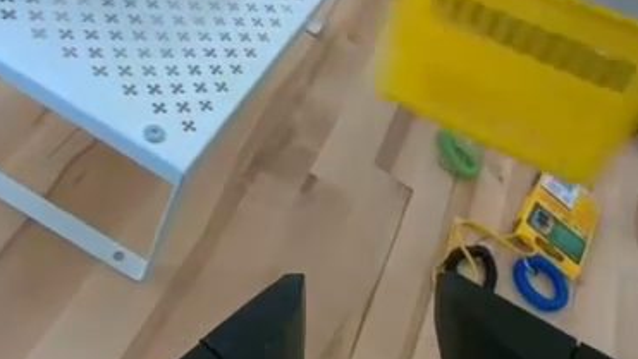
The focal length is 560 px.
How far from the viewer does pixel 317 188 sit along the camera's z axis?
1.471 feet

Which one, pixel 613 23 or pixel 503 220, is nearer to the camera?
pixel 613 23

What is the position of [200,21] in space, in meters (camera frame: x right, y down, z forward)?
(-0.063, -0.084, 0.300)

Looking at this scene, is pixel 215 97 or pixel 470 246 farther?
pixel 470 246

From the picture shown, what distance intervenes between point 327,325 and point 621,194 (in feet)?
1.310

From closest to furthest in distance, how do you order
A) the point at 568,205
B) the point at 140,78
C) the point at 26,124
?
the point at 140,78, the point at 26,124, the point at 568,205

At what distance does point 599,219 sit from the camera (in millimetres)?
564

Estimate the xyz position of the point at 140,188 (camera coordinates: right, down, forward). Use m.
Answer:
(-0.124, 0.006, 0.388)

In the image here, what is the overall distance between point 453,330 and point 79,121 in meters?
0.210

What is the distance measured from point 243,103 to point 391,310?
0.208 meters

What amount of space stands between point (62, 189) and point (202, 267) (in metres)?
0.104

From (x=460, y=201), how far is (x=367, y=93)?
0.133m

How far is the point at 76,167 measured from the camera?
0.378m

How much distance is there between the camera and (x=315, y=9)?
0.347m

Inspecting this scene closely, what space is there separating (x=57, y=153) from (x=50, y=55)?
0.464ft

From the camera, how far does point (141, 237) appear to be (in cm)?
37.0

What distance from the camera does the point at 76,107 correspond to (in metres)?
0.245

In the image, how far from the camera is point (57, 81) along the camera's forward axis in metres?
0.247

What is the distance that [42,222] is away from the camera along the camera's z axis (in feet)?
1.143

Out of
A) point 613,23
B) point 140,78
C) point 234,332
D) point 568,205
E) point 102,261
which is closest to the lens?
point 234,332

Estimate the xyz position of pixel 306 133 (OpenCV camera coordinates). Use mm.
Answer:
(-10, -39, 474)

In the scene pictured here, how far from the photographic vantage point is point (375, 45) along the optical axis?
572 millimetres
